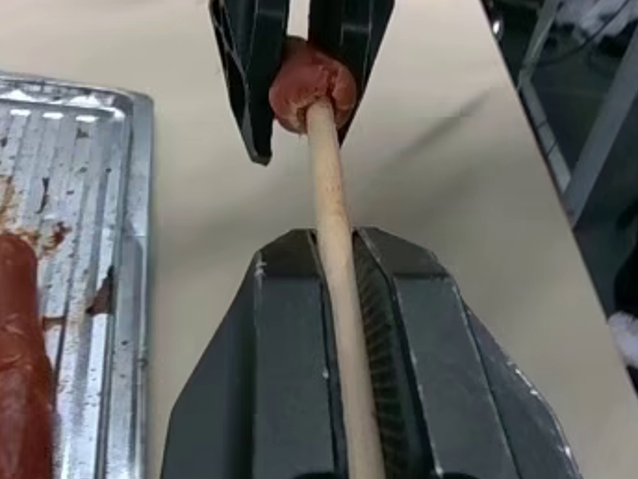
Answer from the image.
(1) Need depth of the point at 564,255 from the camera. No need to be exact. Say it as you would aloud.
Solution: Two hundred sixty-six millimetres.
(2) For this image, determine the depth of the point at 41,440. No need to be exact. Say it as you would aloud.
Solution: One hundred fifty-three millimetres.
(3) Work out how far the sausage located at 310,82 is from the camera's viewpoint. No need to be exact. Say it as you would aloud.
Solution: One hundred forty-two millimetres.
